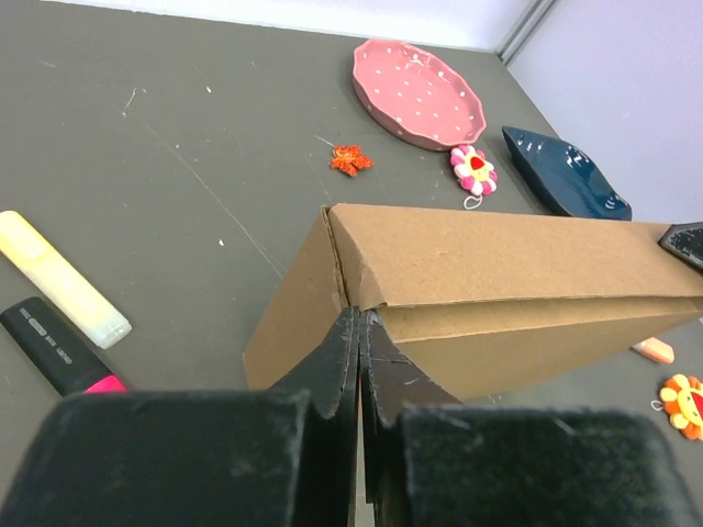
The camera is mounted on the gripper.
In the left-right direction, the black-pink marker is displaced from the claw by 190 mm to the left.
Of the two candidates, the box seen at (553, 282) and the yellow highlighter, the one nearest the TCP is the box.
The along-axis distance from the fingertips to the black-pink marker works out to 48 mm.
